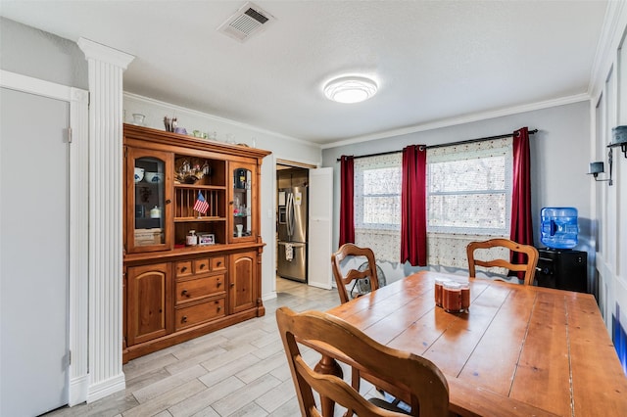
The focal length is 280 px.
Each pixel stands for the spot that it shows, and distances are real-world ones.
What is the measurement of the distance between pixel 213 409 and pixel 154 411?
1.24 ft

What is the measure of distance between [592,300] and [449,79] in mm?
1941

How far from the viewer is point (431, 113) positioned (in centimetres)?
341

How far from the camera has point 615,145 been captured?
1.59 m

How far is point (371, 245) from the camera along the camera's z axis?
14.5 ft

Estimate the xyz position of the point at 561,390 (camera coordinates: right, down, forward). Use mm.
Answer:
(732, 536, 836)

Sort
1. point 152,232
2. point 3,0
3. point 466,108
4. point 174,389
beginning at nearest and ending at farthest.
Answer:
1. point 3,0
2. point 174,389
3. point 152,232
4. point 466,108

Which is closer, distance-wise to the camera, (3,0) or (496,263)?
(3,0)

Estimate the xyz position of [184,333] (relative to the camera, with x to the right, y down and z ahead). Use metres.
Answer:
(-1.30, 1.26, 2.86)

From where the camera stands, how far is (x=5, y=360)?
1.71 metres

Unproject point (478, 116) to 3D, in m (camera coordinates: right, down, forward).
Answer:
(2.02, -1.12, 3.48)

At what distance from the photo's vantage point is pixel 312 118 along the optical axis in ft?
12.0

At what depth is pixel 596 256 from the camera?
8.68ft

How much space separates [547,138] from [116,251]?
4.26 m

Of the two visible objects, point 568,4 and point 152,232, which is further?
point 152,232

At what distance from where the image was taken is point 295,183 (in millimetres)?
5434

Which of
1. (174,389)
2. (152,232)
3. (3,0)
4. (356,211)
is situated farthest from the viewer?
(356,211)

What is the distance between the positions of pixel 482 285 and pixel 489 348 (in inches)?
41.1

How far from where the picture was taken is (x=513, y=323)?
4.38ft

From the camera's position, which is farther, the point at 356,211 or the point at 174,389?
the point at 356,211

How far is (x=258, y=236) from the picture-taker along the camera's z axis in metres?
3.59

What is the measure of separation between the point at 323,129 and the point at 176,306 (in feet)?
9.62

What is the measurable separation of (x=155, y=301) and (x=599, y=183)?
4269 mm
